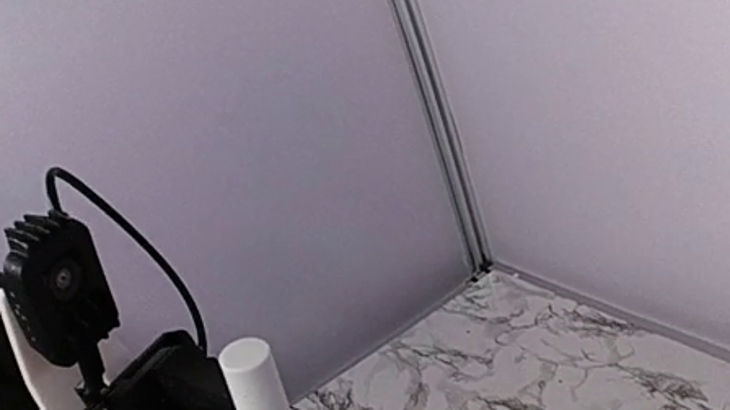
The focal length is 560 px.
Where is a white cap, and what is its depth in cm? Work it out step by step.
Position in the image: (245, 360)
Opposite edges: (233, 398), (281, 381)
Apparent span = sqrt((281 - 233)**2 + (398 - 381)**2) = 51 px
Physical span ~ 1.5 cm
Distance = focal length * physical span / apparent span = 560 * 1.5 / 51 = 16.5 cm
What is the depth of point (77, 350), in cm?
18.5
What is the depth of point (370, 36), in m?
0.803
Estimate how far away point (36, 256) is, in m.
0.168
